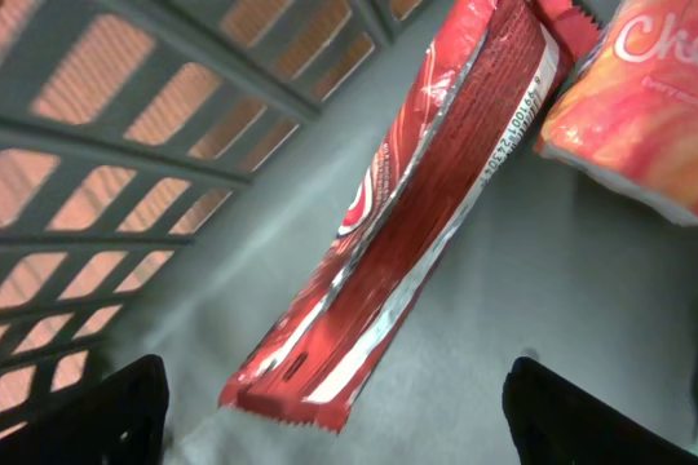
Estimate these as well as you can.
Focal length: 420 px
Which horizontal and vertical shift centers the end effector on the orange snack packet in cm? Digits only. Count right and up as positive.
[+8.1, +5.0]
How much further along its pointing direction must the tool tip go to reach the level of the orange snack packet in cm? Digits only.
3.8
